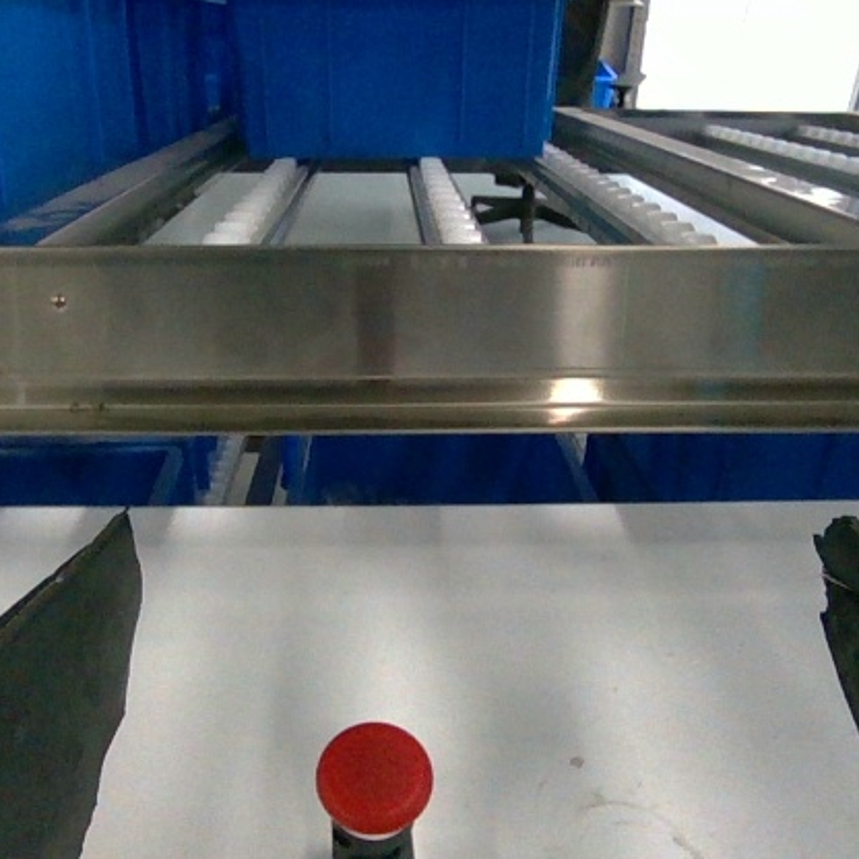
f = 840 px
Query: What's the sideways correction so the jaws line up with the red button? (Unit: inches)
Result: left: 0.6
